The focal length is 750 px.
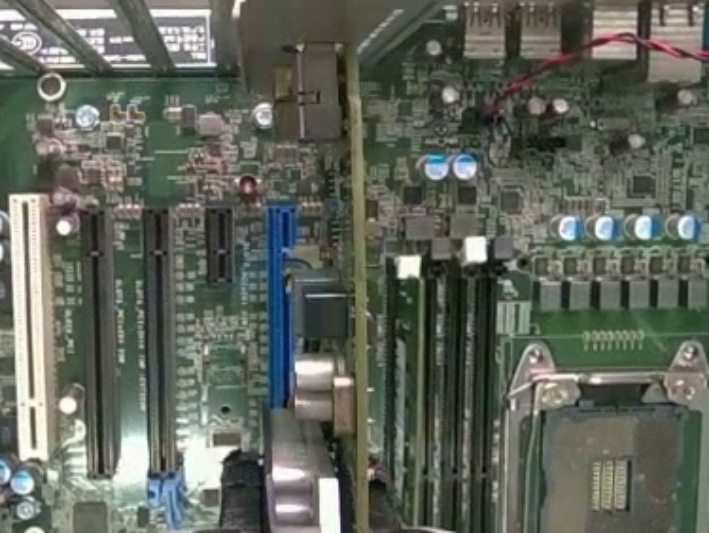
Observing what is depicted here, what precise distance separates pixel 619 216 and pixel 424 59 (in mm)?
86

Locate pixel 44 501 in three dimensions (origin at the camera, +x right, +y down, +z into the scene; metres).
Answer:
(-0.105, 0.080, 0.243)

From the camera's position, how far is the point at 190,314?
0.25 metres

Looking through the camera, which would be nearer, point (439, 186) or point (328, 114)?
point (328, 114)

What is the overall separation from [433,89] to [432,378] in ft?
0.32

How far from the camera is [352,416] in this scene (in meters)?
0.13

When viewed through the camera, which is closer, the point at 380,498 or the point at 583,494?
the point at 380,498

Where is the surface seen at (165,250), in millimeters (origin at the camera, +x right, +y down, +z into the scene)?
(-61, -5, 234)

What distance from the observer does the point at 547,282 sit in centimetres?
25.9

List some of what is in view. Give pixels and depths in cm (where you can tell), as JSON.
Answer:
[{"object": "gpu", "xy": [352, 358]}, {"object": "motherboard", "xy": [188, 148], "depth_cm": 24.0}]

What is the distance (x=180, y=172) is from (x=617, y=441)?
6.98 inches

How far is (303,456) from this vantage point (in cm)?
12.8

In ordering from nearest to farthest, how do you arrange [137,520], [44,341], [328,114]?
1. [328,114]
2. [44,341]
3. [137,520]

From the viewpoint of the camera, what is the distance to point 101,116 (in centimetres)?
23.5

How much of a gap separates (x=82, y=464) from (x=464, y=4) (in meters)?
0.19

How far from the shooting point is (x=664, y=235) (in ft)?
0.89

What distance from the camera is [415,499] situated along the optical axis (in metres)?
0.26

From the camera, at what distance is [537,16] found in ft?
0.78
